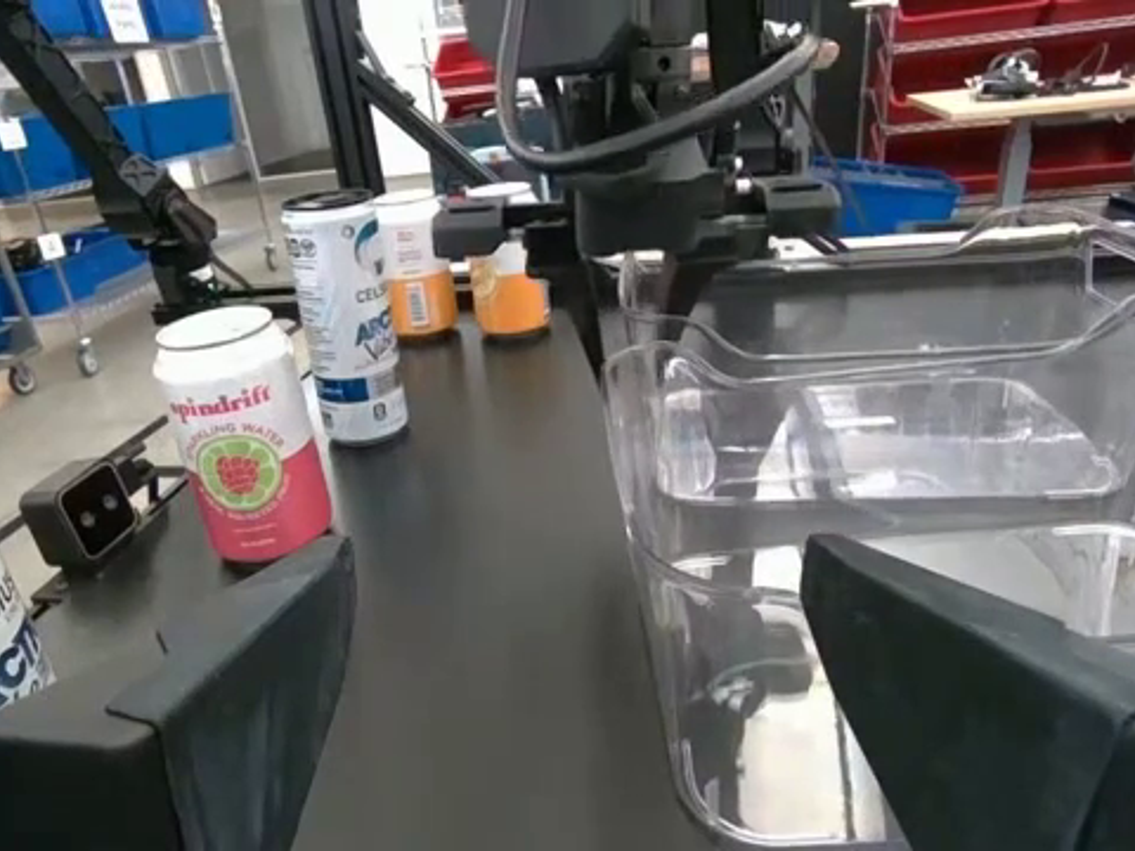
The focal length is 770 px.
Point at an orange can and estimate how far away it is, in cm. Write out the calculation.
Pixel: (419, 280)
Opposite edges: (402, 193), (428, 337)
Size in pixels = √((428 − 402)² + (337 − 193)²) = 146 px
Real size ≈ 12.5 cm
Distance = focal length × real size / size in pixels = 770 × 12.5 / 146 = 65.9 cm
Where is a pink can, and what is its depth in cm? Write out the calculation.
Pixel: (225, 365)
Opposite edges: (183, 454), (307, 412)
Size in pixels = √((307 − 183)² + (454 − 412)²) = 131 px
Real size ≈ 6.0 cm
Distance = focal length × real size / size in pixels = 770 × 6.0 / 131 = 35.3 cm
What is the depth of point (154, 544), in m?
0.436
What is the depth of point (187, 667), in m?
0.066
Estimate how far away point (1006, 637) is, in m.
0.074
